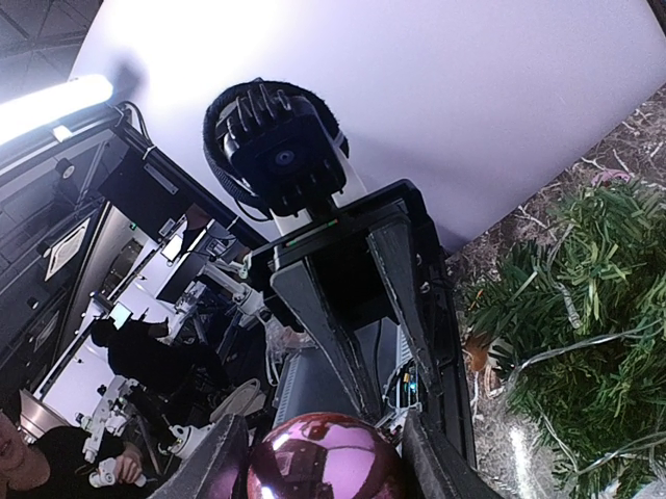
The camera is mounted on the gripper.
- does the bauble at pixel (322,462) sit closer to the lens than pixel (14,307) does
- yes
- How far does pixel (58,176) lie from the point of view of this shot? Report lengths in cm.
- 338.9 cm
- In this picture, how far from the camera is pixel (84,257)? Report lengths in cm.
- 456.4 cm
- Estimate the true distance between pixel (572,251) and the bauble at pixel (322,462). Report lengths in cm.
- 12.0 cm
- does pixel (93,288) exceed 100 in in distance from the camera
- yes
